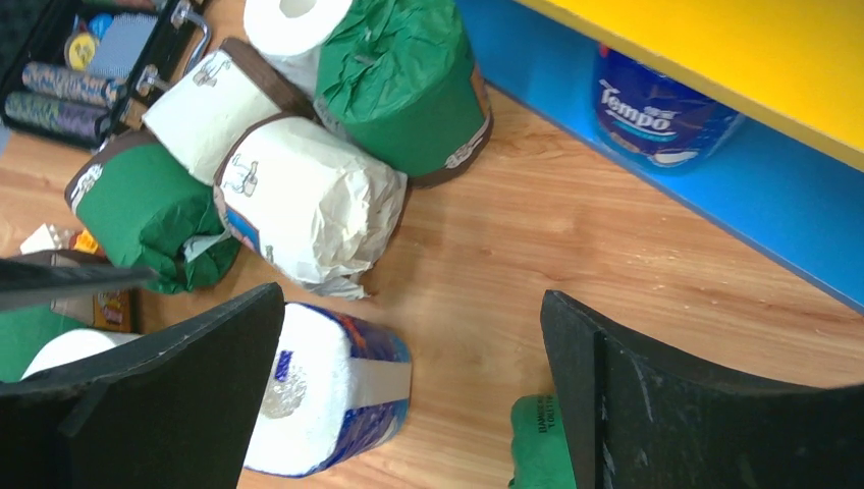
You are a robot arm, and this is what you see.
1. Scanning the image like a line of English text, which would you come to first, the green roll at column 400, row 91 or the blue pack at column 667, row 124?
The green roll.
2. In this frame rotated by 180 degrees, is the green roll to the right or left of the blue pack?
Right.
